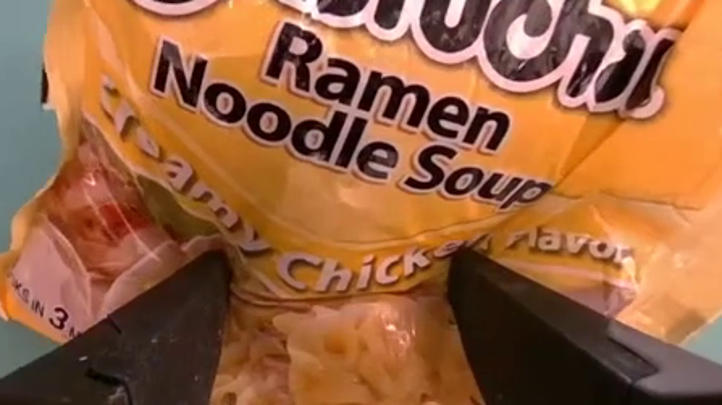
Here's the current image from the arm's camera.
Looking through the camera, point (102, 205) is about 0.093 metres away.
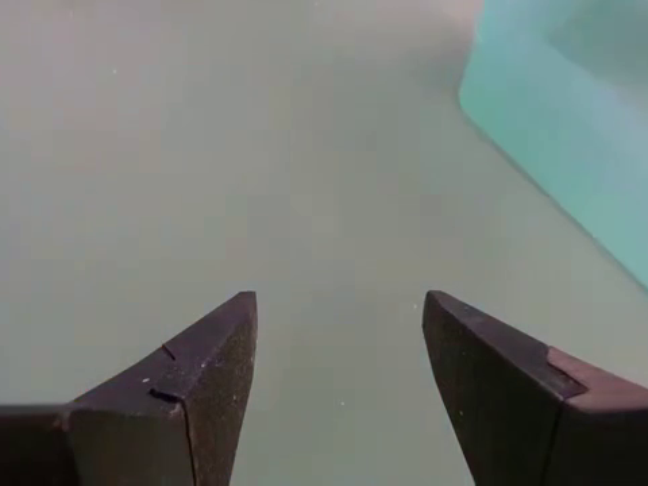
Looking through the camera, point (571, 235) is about 0.215 metres away.
